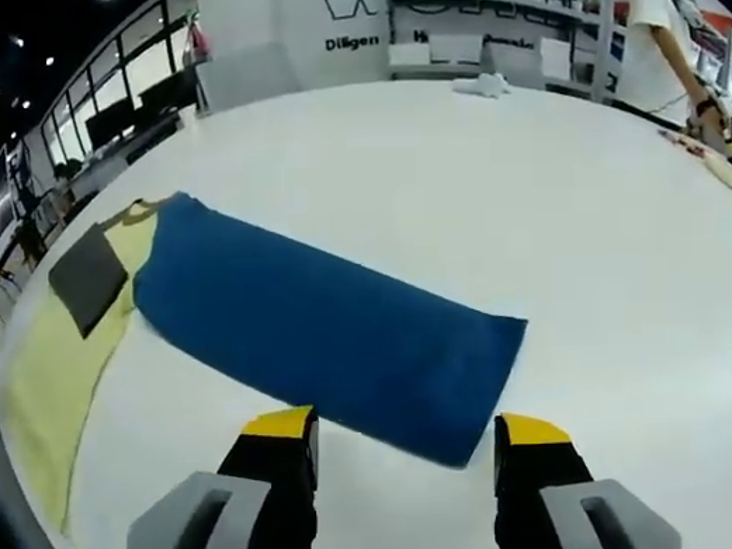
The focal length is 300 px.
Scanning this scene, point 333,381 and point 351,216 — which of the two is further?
point 351,216

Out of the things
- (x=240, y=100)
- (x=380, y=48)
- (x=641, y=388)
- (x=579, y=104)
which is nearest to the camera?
(x=641, y=388)

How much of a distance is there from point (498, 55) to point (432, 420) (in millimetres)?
1898

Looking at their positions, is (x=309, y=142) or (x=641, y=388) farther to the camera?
(x=309, y=142)

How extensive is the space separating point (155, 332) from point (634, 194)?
514 millimetres

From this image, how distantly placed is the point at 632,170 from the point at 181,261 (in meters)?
0.582

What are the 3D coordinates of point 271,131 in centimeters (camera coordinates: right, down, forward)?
(-19.1, -27.9, 51.6)

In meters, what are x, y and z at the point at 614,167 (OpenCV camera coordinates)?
(0.346, -0.156, 0.291)

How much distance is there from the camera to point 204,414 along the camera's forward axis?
14.0 cm

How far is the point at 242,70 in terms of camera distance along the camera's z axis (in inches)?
39.82

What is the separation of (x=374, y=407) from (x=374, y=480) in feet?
0.120

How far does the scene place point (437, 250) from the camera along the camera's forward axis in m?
0.209

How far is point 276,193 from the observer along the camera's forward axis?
1.019 ft

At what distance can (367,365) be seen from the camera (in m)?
0.151

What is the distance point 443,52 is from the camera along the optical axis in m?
1.630

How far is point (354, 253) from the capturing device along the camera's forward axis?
0.718 ft

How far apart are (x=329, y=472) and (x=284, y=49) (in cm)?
157.5

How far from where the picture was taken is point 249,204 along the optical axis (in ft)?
0.995

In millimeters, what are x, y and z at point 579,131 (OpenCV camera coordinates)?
(388, -274, 400)

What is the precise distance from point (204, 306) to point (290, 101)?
771 mm

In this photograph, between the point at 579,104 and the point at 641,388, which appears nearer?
the point at 641,388

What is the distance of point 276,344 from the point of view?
0.168 meters

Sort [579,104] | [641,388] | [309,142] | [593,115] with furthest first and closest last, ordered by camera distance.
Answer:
1. [579,104]
2. [593,115]
3. [309,142]
4. [641,388]
